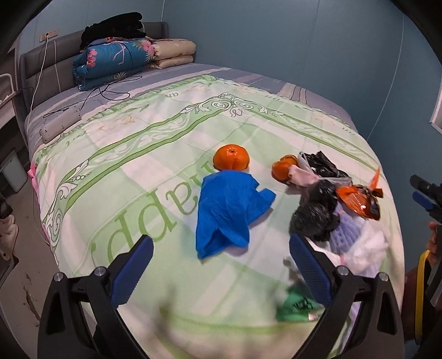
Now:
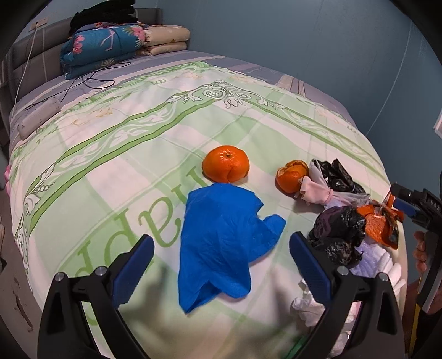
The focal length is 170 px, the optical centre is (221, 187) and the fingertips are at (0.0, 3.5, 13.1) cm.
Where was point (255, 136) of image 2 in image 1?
[255, 138]
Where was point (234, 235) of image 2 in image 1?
[236, 198]
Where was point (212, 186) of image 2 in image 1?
[220, 172]
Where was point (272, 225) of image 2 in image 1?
[264, 194]
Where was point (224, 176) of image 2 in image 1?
[229, 166]
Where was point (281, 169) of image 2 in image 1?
[276, 163]
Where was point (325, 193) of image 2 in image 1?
[311, 178]
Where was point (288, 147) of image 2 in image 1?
[284, 146]
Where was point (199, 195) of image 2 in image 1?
[211, 178]
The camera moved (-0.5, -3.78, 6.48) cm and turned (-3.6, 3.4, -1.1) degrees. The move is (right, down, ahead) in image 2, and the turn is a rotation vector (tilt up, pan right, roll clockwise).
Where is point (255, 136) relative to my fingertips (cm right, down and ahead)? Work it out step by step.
Match in image 1: (255, 138)
Lens distortion: small
Without the rotation = (255, 138) rotated by (3.6, -3.4, 1.1) degrees = (246, 127)
Disparity in x = 246 - 255 = -9 px, too small to triangulate
Depth: about 31.3 cm
Right of the camera: about 6.6 cm
Down from the camera: about -9.9 cm
From the fingertips = (right, down, depth) - fingertips = (6.6, -9.9, 31.3) - (0.0, 3.5, 13.1) = (6.6, -13.4, 18.2) cm
Between the fingers? no
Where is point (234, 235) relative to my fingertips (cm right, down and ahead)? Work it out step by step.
Match in image 1: (236, 198)
Lens distortion: small
Without the rotation = (236, 198) rotated by (3.6, -3.4, 1.1) degrees = (226, 187)
Disparity in y = 187 - 235 = -48 px
Pixels from centre = 187 - 187 = 0 px
Depth = (focal length * move down - pixels from centre * move ahead) / disparity = (170 * (-3.78) - 0 * 6.48) / (-48) = (-642.6 - 0) / (-48) = -642.6 / (-48) = 13.4 cm
Right of the camera = (x - centre x) * depth / focal length = (234 - 221) * 13.4 / 170 = 1.0 cm
Down from the camera = (y - centre y) * depth / focal length = (235 - 187) * 13.4 / 170 = 3.8 cm
From the fingertips = (right, down, depth) - fingertips = (1.0, 3.8, 13.4) - (0.0, 3.5, 13.1) = (1.0, 0.3, 0.3) cm
Between the fingers? yes
